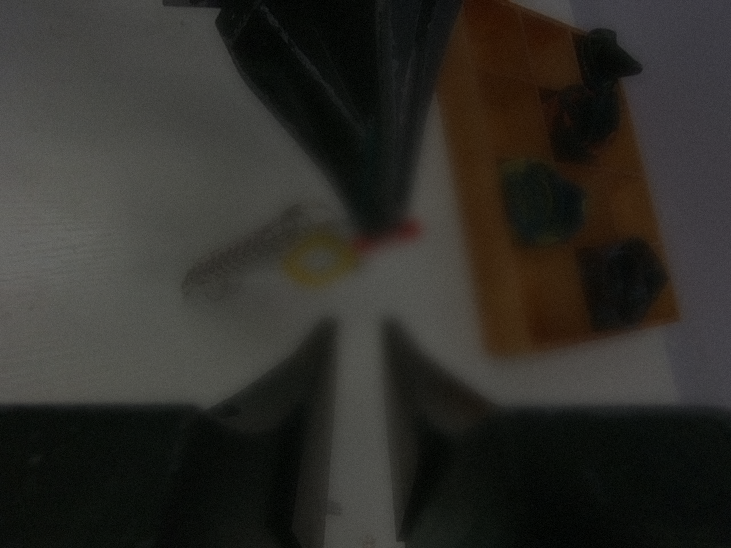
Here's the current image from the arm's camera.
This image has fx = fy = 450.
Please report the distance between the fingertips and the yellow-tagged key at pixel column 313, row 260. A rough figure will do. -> 5 centimeters
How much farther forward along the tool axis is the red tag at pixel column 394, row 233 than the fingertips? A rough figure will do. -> 3 centimeters
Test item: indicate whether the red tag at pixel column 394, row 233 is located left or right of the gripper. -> right
